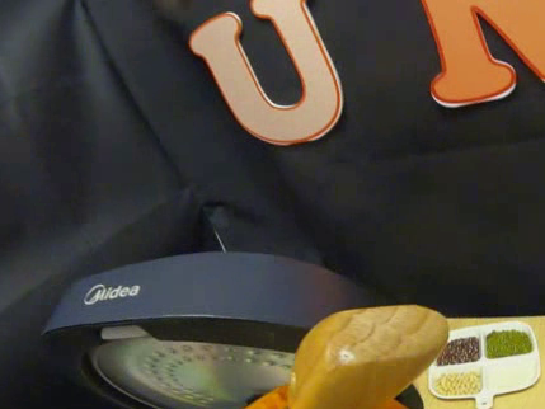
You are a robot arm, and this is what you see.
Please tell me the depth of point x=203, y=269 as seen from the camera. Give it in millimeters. Approximately 175 millimeters.
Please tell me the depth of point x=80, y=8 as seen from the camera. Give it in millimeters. Approximately 862 millimeters.
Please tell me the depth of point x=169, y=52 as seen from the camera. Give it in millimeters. Approximately 799 millimeters.
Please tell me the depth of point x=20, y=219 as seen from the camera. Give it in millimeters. Approximately 728 millimeters.
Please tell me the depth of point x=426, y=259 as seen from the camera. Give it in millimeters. Approximately 689 millimeters.
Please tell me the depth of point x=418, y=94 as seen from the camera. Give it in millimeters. Approximately 552 millimeters.
